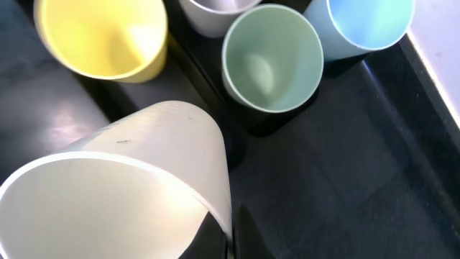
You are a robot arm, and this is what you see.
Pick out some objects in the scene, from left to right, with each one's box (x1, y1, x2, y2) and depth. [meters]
1. yellow cup: [34, 0, 167, 83], 0.225 m
2. green cup: [222, 4, 323, 113], 0.231 m

